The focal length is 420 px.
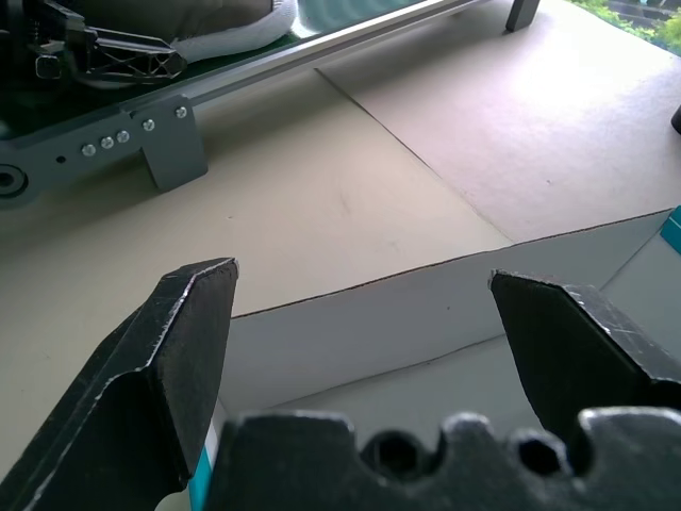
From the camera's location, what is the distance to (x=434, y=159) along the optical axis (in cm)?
34.6

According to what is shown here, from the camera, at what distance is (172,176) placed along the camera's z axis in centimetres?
28.1

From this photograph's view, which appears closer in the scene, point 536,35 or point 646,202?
point 646,202

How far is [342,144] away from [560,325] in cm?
29.8

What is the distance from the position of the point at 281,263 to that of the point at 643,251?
214 mm

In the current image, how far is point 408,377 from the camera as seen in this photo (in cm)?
23.0

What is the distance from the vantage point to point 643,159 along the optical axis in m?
0.358

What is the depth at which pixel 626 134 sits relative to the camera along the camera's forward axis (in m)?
0.380

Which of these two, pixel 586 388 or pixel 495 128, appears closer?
pixel 586 388

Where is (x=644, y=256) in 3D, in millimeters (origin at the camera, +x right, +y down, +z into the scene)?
(178, 1, 239)

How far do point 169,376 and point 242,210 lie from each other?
0.791 ft

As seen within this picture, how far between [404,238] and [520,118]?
0.647 feet

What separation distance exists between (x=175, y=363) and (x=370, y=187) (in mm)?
271

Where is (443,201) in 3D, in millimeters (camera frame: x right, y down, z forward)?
(81, -40, 316)

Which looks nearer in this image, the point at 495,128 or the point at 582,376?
the point at 582,376

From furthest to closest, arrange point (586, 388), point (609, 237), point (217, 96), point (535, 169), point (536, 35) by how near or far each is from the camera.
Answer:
point (536, 35) > point (535, 169) > point (217, 96) > point (609, 237) > point (586, 388)

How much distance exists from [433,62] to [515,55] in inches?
3.85

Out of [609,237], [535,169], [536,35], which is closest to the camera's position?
[609,237]

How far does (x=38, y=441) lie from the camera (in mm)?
52

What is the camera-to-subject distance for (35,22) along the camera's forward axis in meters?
0.204

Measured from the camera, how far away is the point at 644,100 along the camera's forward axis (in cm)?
41.6

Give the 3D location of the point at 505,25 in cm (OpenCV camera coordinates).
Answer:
(20.3, -27.3, 49.6)

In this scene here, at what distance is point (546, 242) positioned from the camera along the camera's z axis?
163 millimetres
